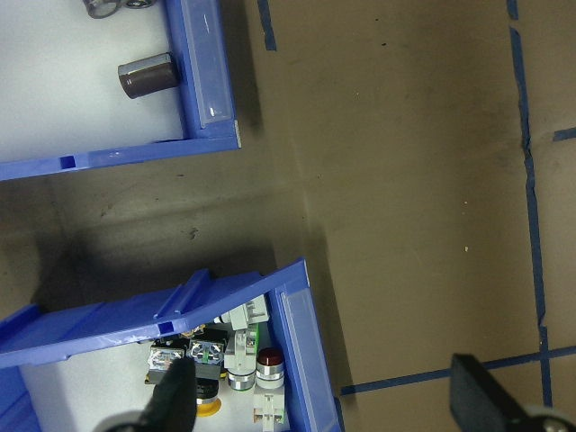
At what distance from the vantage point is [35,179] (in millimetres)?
427

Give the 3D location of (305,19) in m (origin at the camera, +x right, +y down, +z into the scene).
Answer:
(0.014, -0.190, 0.403)

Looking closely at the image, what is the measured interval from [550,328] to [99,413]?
50.7 cm

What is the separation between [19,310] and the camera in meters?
0.45

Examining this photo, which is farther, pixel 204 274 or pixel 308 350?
pixel 204 274

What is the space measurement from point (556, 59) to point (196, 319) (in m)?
0.42

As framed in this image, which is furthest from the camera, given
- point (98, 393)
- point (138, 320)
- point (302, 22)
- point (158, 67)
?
point (98, 393)

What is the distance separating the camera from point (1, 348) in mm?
339

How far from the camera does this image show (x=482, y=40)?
407mm

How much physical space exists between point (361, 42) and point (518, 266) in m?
0.29

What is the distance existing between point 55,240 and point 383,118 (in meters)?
0.36

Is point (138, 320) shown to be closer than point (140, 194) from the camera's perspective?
Yes

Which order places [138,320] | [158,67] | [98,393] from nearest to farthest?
[138,320]
[158,67]
[98,393]

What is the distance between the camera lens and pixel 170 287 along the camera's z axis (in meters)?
0.45

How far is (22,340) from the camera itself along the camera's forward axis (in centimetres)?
35.3

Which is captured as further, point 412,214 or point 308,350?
point 412,214

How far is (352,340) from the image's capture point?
459 mm

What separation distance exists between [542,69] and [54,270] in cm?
54.3

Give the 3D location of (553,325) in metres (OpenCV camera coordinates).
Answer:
(0.288, 0.121, 0.457)

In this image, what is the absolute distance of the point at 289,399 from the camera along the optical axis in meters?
0.41

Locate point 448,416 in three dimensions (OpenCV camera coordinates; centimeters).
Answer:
(18.0, 23.0, 47.5)

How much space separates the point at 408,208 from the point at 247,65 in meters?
0.22

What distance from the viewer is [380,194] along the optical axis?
432 millimetres
